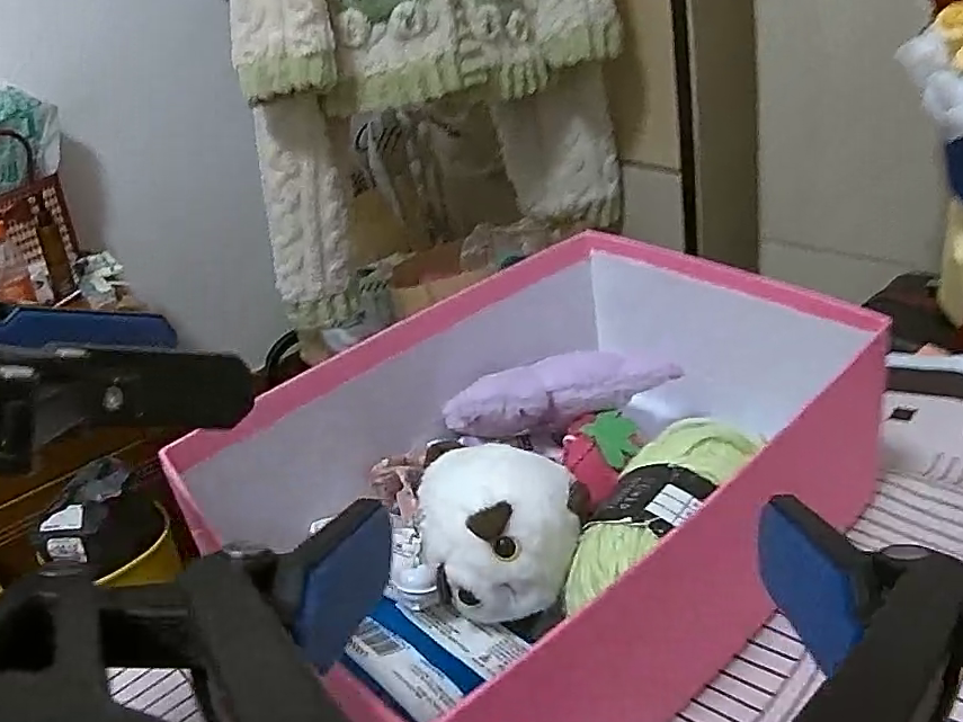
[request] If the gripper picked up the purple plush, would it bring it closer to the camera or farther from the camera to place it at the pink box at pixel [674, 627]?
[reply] Closer.
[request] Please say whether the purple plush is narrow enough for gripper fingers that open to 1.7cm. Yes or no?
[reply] No.
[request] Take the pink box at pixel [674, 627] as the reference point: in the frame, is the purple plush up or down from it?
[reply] Up.
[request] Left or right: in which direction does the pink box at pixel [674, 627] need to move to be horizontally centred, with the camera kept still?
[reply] Left.
